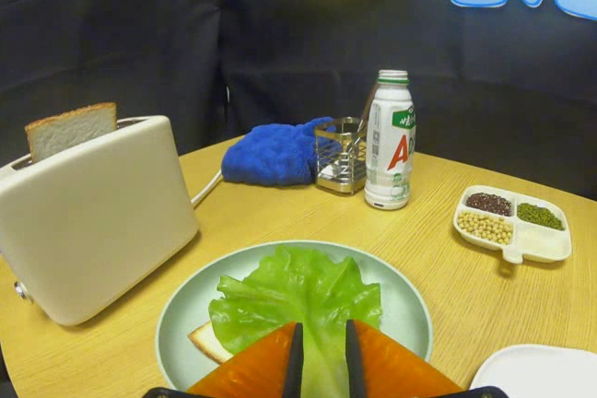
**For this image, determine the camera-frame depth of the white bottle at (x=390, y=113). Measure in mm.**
It's about 344 millimetres away.

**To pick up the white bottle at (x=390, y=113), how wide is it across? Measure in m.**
0.060 metres

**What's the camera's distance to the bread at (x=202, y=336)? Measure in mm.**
Approximately 181 millimetres.

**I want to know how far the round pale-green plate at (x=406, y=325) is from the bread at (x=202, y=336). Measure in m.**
Best guess: 0.151 metres.

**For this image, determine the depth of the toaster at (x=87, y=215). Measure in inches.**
Roughly 7.6 inches.

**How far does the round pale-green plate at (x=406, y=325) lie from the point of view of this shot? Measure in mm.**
About 208 millimetres from the camera.

